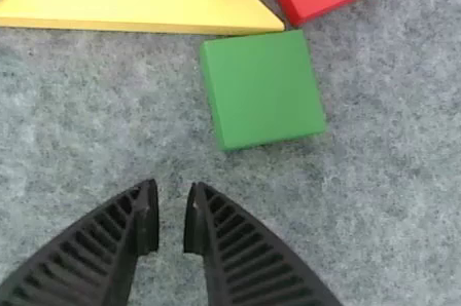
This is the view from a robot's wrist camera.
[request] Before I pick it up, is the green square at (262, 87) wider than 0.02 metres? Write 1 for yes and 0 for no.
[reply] 1
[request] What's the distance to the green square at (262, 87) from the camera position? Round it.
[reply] 0.16 metres from the camera.
